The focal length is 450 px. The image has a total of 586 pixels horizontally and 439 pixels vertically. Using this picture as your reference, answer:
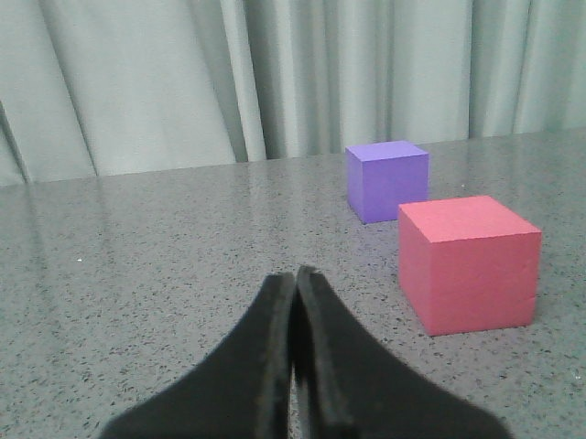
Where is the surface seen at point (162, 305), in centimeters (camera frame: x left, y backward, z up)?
(9.0, -30.9, -7.3)

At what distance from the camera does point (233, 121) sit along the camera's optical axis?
65.3 centimetres

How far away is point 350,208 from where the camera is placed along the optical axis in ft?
1.465

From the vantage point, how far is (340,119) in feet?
2.195

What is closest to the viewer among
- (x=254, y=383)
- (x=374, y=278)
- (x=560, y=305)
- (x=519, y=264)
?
(x=254, y=383)

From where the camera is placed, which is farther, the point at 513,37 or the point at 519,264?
the point at 513,37

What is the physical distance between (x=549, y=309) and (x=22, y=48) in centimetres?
62.7

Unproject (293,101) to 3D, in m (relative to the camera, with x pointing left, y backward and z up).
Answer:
(0.000, -0.634, 0.137)

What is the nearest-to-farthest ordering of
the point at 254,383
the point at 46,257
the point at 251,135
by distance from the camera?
the point at 254,383 → the point at 46,257 → the point at 251,135

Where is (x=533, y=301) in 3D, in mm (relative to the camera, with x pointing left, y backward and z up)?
(-133, -251, -57)

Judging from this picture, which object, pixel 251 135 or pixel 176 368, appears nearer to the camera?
pixel 176 368

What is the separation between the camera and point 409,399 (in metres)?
0.064

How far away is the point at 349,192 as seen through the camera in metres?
0.454

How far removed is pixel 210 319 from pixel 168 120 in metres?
0.404

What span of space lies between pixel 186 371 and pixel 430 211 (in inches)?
6.59

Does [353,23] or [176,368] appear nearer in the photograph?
[176,368]

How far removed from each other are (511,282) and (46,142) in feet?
1.944

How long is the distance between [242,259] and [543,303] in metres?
0.213

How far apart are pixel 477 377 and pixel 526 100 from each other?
22.10 inches

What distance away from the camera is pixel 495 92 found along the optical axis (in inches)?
26.05

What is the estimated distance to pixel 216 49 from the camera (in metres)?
0.619

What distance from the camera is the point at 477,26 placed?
64.3cm

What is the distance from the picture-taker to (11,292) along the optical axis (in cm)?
34.5
